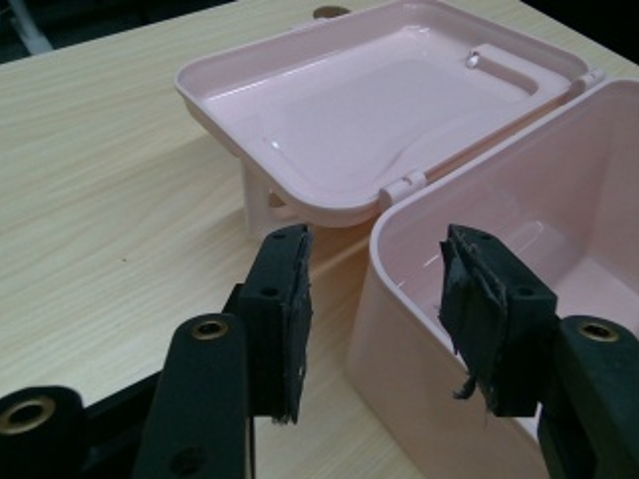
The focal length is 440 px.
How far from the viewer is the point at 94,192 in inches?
12.97

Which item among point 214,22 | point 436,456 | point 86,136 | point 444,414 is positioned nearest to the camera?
point 444,414

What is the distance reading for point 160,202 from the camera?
32.7 cm

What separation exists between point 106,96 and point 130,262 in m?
0.185

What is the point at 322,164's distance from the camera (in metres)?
0.229

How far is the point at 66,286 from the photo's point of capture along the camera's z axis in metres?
0.283

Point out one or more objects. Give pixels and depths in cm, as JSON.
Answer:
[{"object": "glossy pink plastic box", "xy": [618, 200], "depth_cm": 28.0}]

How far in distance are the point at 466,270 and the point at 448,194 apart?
10.7 cm

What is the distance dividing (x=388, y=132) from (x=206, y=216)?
0.150 metres

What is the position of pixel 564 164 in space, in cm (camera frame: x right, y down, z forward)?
(15.6, -4.8, 26.8)

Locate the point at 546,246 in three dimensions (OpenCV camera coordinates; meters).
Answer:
(0.173, 0.005, 0.322)

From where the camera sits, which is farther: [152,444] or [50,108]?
[50,108]

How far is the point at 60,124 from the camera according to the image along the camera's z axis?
0.370 metres

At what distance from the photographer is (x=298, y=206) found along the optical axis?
0.185 metres

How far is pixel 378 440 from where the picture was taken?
23.8cm

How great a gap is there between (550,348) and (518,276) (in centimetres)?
1.4

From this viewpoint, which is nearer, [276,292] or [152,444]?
[152,444]

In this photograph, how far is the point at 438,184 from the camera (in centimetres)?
17.8
